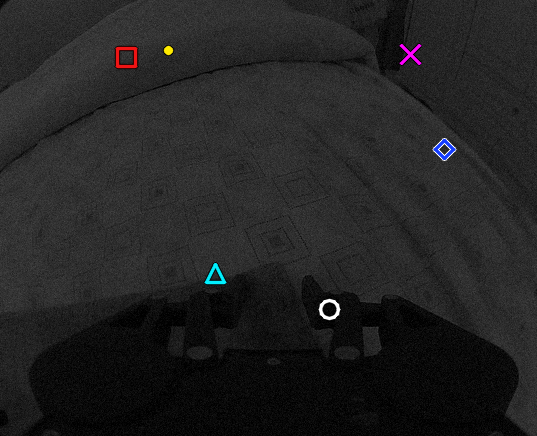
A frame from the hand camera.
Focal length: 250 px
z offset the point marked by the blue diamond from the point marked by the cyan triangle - 10.4 centimeters.
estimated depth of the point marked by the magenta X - 121.9 centimeters.
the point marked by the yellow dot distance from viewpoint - 35.8 centimeters.
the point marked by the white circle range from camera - 9.5 centimeters.
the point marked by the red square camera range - 33.8 centimeters.
